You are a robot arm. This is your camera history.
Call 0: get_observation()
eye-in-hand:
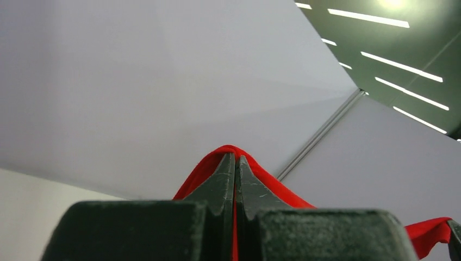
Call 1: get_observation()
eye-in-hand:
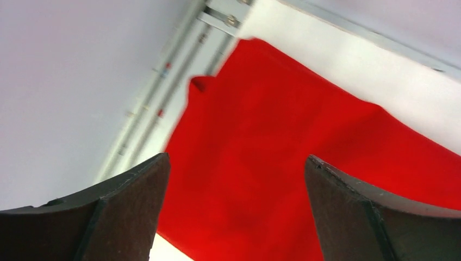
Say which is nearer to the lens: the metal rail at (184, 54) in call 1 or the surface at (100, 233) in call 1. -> the surface at (100, 233) in call 1
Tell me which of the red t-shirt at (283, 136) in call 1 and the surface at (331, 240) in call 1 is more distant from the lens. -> the red t-shirt at (283, 136) in call 1
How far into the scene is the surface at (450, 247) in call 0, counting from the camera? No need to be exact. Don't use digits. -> forty-two centimetres
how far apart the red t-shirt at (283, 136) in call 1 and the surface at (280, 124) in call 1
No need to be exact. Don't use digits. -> one centimetre
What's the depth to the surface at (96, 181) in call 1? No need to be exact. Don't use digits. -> thirty centimetres
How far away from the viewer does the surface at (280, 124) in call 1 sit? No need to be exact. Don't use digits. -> twenty-four centimetres
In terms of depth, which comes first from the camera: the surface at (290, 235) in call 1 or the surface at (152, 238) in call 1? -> the surface at (152, 238) in call 1
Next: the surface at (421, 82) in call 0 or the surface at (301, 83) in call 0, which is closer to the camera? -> the surface at (301, 83) in call 0
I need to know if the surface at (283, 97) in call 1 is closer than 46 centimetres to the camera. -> yes
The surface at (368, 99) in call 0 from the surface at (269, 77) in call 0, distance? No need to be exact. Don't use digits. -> fifty-two centimetres
